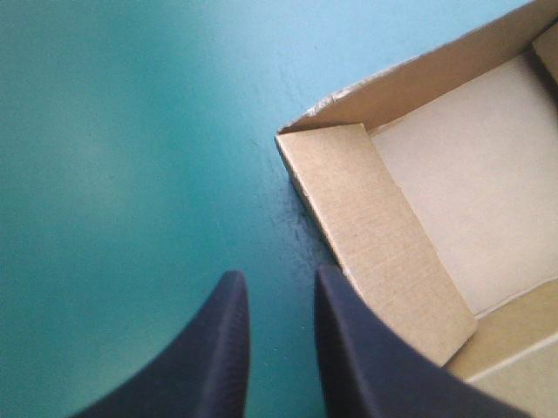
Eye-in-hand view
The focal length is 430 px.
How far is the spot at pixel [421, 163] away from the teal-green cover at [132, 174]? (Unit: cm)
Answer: Looks like 26.6 centimetres.
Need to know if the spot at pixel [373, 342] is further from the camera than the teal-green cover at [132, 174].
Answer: No
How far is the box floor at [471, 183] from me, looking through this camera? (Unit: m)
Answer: The depth is 0.370 metres.
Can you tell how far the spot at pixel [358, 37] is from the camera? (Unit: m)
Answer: Somewhere near 0.409 metres.
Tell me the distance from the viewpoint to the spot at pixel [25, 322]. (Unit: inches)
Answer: I'd estimate 15.4 inches.
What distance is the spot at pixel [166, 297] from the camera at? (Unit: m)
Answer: It's 0.382 metres away.
